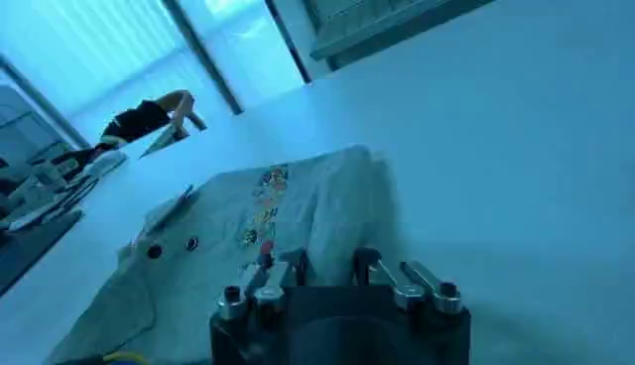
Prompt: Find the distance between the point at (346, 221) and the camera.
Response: 212 millimeters

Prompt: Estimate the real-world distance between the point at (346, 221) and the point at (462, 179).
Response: 83 millimeters

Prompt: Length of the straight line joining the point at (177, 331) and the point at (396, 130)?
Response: 243 millimeters

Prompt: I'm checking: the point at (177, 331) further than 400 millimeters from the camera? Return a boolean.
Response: False

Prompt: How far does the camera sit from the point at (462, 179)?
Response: 219 millimeters

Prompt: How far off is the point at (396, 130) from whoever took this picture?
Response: 307 millimeters

